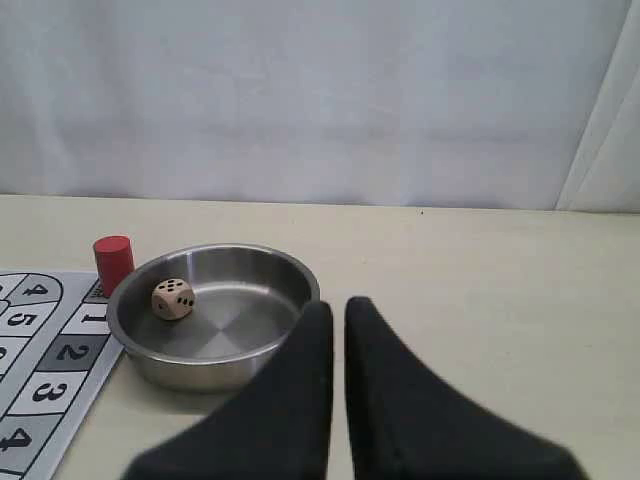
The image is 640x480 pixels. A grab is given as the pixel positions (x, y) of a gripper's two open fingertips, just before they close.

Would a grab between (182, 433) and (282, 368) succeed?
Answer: No

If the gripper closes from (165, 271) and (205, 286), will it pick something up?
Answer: Yes

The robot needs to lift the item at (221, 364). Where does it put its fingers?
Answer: [[99, 333], [150, 327]]

